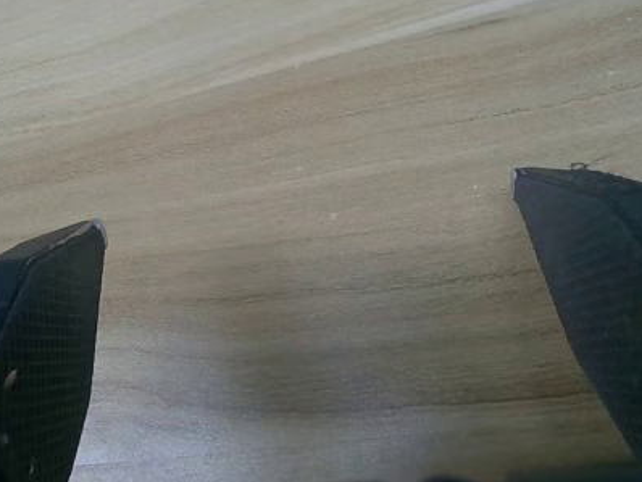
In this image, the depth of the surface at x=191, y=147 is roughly 6 in.
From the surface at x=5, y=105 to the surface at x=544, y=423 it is 7 in.
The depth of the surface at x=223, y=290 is 6 in.
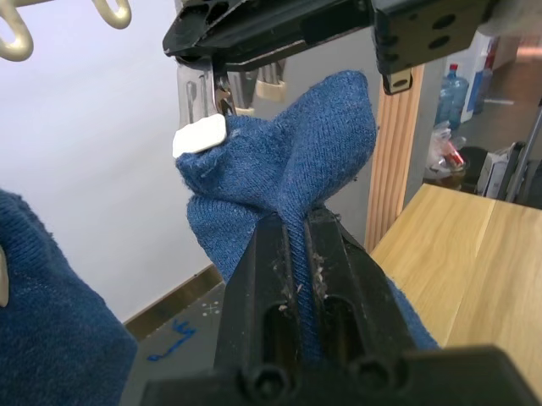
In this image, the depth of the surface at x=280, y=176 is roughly 4 in.
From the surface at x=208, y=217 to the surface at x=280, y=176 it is 1 in.
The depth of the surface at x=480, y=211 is 17 in.
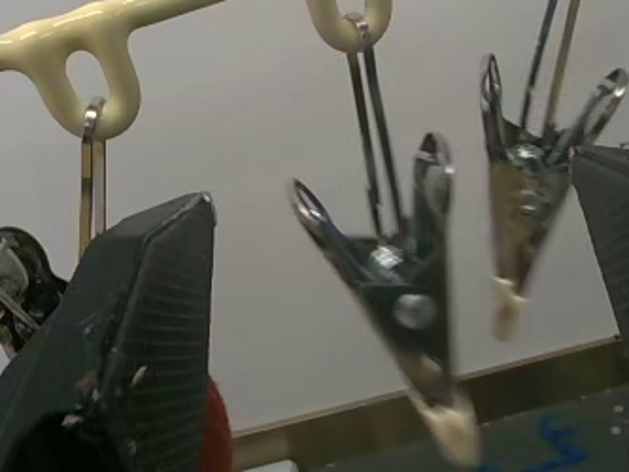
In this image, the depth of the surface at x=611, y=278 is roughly 4 in.
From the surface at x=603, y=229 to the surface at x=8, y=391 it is 3 in.
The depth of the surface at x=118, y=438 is 3 in.
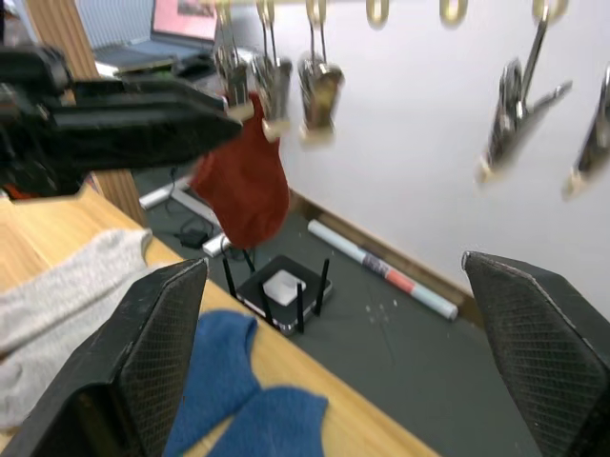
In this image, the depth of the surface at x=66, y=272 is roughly 15 in.
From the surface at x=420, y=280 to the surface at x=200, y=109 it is 44 in.
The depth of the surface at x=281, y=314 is 40 in.
